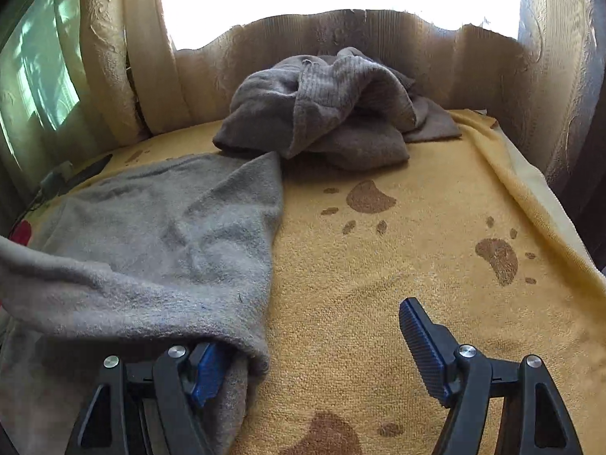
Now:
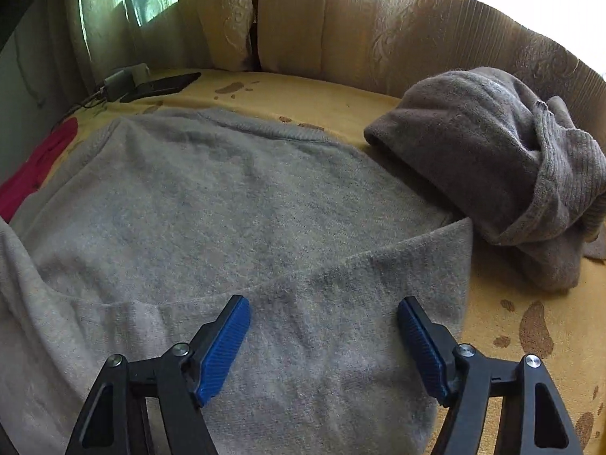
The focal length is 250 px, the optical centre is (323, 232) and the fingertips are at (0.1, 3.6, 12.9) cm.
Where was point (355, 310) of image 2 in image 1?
[208, 217]
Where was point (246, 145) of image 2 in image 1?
[148, 182]
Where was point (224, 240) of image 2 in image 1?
[143, 227]
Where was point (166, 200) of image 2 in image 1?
[109, 228]
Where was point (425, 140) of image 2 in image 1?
[238, 127]
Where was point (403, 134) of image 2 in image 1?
[229, 131]
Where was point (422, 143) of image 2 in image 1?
[238, 129]
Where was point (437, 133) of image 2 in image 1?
[241, 119]
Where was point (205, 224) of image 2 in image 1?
[132, 226]
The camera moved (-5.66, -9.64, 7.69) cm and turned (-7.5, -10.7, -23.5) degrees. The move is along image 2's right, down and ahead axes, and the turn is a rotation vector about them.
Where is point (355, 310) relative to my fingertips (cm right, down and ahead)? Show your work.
In image 1: (208, 217)
Lens distortion: small
With the camera's turn undone = (208, 217) rotated by (7.5, 10.7, 23.5) degrees = (278, 152)
Shift in y = 152 − 310 = -158 px
Pixels from centre = 152 − 232 = -80 px
Depth = (focal length × move down − pixels from centre × move ahead) / shift = (250 × (-9.64) − (-80) × 7.69) / (-158) = (-2410 − (-615.2)) / (-158) = -1794.8 / (-158) = 11.4 cm
Right of the camera = (x − centre x) × depth / focal length = (355 − 323) × 11.4 / 250 = 1.5 cm
Down from the camera = (y − centre y) × depth / focal length = (310 − 232) × 11.4 / 250 = 3.6 cm
Offset = (right, down, depth) − fingertips = (1.5, 3.6, 11.4) − (0.1, 3.6, 12.9) = (1.4, 0.0, -1.5) cm
Between the fingers? yes
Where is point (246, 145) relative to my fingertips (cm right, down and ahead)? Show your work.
In image 1: (148, 182)
Lens distortion: too large to triangulate
Depth by eye ≈ 19.4 cm
Right of the camera ≈ -6.5 cm
Down from the camera ≈ -7.3 cm
Offset = (right, down, depth) − fingertips = (-6.5, -7.3, 19.4) − (0.1, 3.6, 12.9) = (-6.6, -10.9, 6.5) cm
Between the fingers? no
